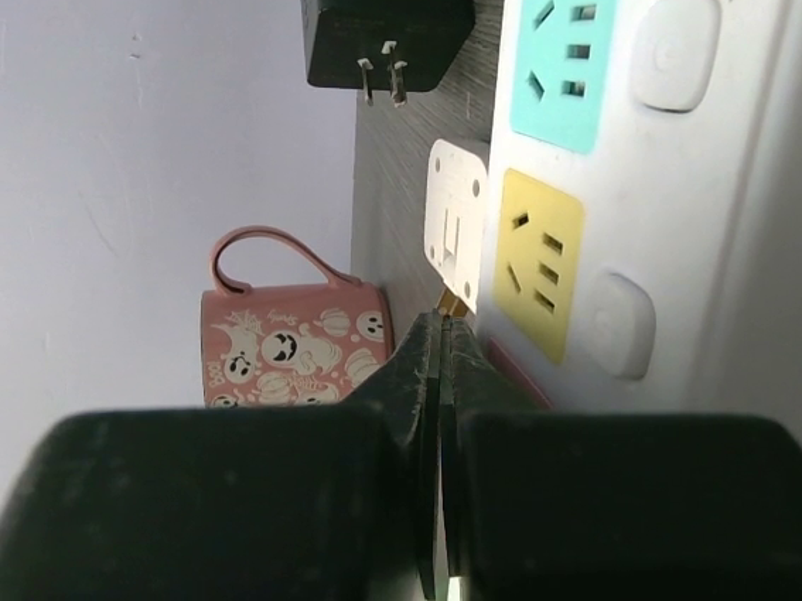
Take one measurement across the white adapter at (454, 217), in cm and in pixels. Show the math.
Actual size ≈ 5.4 cm
Edges: (451, 290), (459, 142)
Size in the image = √((459 - 451)² + (290 - 142)²) = 148 px
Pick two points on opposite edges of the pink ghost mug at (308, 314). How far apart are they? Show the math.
Actual size ≈ 11.5 cm
Edges: (202, 317), (388, 313)
Size in the image = √((388 - 202)² + (317 - 313)²) = 186 px
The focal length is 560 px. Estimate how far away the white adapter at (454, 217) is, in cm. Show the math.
Distance = focal length × actual size / size in the image = 560 × 5.4 / 148 = 20.4 cm
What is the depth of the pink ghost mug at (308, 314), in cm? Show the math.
Distance = focal length × actual size / size in the image = 560 × 11.5 / 186 = 34.6 cm
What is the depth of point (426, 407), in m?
0.084
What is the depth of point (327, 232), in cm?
57.5
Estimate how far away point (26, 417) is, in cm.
57.3
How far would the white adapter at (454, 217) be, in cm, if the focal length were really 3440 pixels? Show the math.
Distance = focal length × actual size / size in the image = 3440 × 5.4 / 148 = 125.5 cm
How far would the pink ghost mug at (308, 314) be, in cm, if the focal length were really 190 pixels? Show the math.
Distance = focal length × actual size / size in the image = 190 × 11.5 / 186 = 11.7 cm
